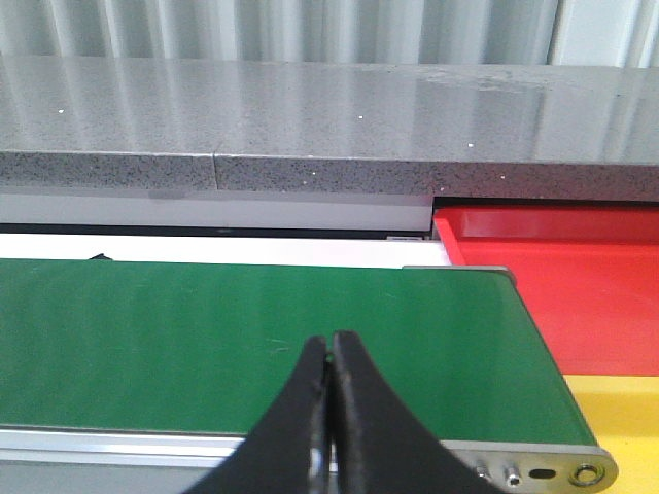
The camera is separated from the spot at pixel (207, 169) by 50.8 centimeters.
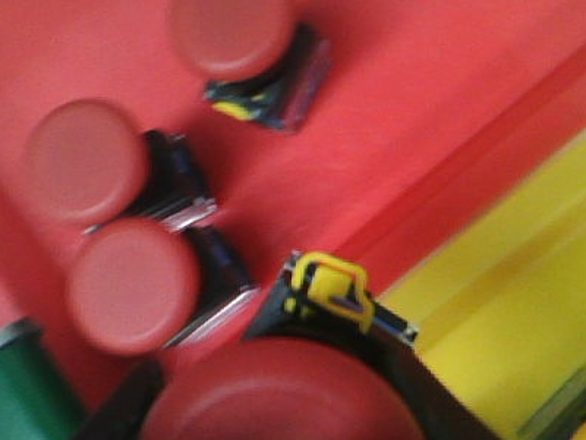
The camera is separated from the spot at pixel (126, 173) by 21.0 centimeters.
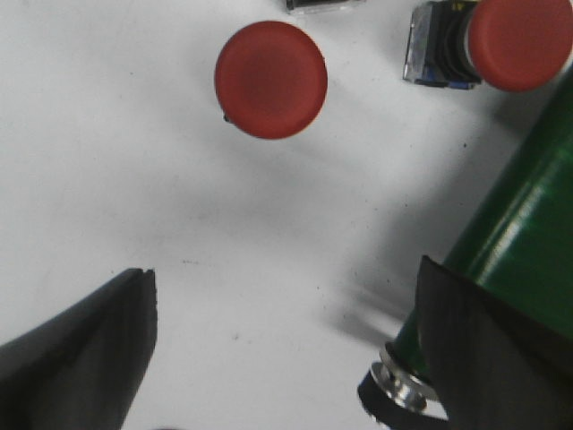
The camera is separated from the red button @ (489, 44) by 15.3 centimeters.
